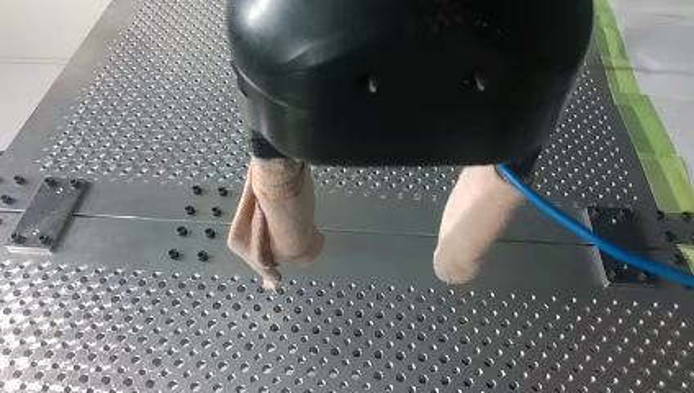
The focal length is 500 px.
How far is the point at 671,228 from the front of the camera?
21.91 inches

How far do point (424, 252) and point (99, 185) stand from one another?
0.391m

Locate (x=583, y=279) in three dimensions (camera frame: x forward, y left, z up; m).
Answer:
(0.518, -0.239, -0.070)

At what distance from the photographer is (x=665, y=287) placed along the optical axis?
513 millimetres

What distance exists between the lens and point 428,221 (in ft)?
1.850

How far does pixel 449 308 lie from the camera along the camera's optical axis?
1.621 ft

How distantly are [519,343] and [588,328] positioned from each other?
0.072 meters

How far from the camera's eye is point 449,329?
1.578 feet

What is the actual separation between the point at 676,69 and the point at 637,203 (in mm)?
303

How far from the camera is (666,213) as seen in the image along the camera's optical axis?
0.569 m

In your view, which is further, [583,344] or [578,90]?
[578,90]

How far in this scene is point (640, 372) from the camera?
0.456 m

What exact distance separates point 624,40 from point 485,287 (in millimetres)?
535

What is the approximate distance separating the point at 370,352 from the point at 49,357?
297 mm

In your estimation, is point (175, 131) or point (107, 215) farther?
point (175, 131)

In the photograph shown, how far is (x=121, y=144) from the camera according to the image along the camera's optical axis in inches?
25.16

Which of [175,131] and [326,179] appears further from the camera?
[175,131]

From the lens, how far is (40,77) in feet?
5.876

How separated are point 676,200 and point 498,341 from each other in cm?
29.6

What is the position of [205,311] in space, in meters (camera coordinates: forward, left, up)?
(0.491, 0.145, -0.099)

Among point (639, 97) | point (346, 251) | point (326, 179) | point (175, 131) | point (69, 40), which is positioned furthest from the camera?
point (69, 40)

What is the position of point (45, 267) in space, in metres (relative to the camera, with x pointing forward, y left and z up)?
(0.521, 0.321, -0.058)

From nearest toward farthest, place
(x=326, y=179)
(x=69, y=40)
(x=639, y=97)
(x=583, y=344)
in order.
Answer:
(x=583, y=344) → (x=326, y=179) → (x=639, y=97) → (x=69, y=40)
